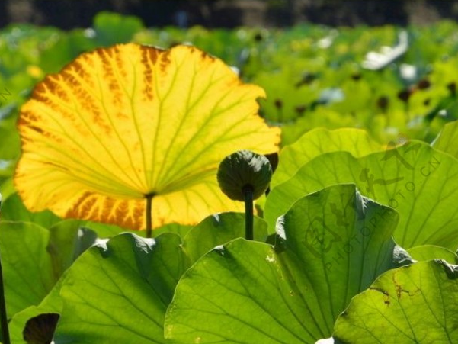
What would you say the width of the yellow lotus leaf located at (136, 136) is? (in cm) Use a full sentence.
Measured across, the yellow lotus leaf located at (136, 136) comes to 39 centimetres.
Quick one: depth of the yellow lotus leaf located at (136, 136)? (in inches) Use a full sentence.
The range from the camera to the yellow lotus leaf located at (136, 136) is 93 inches.
